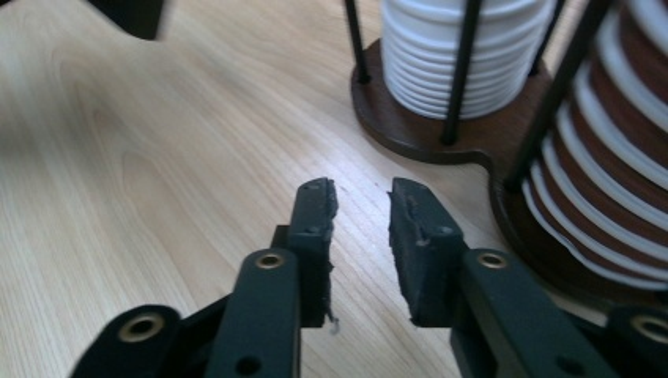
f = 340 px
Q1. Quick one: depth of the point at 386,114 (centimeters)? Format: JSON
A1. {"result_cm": 19}

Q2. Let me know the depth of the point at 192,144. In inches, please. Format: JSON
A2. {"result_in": 9}

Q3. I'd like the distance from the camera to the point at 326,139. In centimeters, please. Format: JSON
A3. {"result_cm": 20}

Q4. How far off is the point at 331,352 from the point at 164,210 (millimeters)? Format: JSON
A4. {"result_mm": 123}

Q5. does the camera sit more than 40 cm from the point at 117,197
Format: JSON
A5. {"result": false}

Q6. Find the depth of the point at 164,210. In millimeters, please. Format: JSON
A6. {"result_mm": 196}

